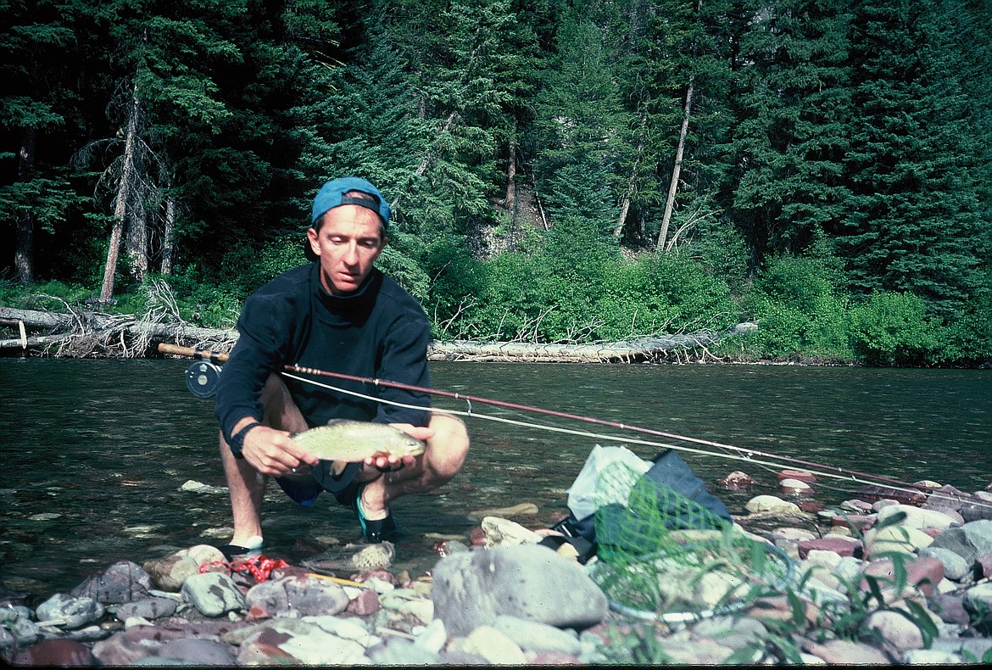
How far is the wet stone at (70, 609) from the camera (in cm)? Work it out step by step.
Opposite edges: (36, 608), (102, 616)
Actual size ≈ 26.6 cm
Size in the image = √((102 - 36)² + (616 - 608)²) = 66 px
Focal length ≈ 730 px
Depth = focal length × actual size / size in the image = 730 × 26.6 / 66 = 294.2 cm
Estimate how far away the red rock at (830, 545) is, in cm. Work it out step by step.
Opposite edges: (797, 548), (862, 547)
Actual size ≈ 35.2 cm
Size in the image = √((862 - 797)² + (548 - 547)²) = 65 px
Depth = focal length × actual size / size in the image = 730 × 35.2 / 65 = 395.3 cm
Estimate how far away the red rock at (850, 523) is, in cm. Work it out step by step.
Opposite edges: (830, 520), (875, 521)
Actual size ≈ 29.3 cm
Size in the image = √((875 - 830)² + (521 - 520)²) = 45 px
Depth = focal length × actual size / size in the image = 730 × 29.3 / 45 = 475.3 cm
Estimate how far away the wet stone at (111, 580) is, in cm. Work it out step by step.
Opposite edges: (74, 596), (147, 572)
Actual size ≈ 33.8 cm
Size in the image = √((147 - 74)² + (596 - 572)²) = 77 px
Depth = focal length × actual size / size in the image = 730 × 33.8 / 77 = 320.4 cm
